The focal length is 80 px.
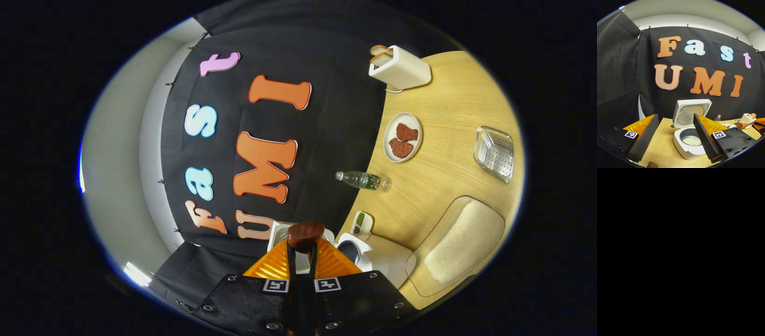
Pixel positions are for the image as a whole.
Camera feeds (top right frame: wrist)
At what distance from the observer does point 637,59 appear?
30.25 inches

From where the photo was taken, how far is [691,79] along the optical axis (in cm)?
76.3

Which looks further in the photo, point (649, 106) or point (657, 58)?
point (649, 106)

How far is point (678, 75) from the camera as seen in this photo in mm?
771

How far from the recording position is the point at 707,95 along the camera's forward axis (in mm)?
759

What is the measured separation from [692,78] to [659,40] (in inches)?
26.75

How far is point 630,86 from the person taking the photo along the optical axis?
0.649 meters

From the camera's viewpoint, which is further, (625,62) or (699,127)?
(625,62)

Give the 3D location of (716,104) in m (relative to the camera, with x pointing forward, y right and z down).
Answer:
(0.756, 0.407, 0.258)

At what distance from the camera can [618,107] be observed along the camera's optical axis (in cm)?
43.5

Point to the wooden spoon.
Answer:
(740, 126)

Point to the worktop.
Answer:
(663, 149)

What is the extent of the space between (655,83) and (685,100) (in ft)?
1.908

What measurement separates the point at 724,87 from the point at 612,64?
110.6cm

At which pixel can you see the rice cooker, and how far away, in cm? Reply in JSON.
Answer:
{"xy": [689, 130], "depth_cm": 40.4}

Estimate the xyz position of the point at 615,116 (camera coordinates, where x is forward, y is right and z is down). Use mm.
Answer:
(382, -535, 312)

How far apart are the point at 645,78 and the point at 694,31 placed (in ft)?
3.047

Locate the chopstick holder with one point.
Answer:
(746, 119)

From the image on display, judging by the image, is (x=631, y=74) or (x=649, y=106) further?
(x=649, y=106)

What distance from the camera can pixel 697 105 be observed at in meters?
0.380

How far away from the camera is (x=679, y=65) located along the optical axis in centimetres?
76.4

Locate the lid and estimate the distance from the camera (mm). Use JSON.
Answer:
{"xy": [691, 112], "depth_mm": 381}
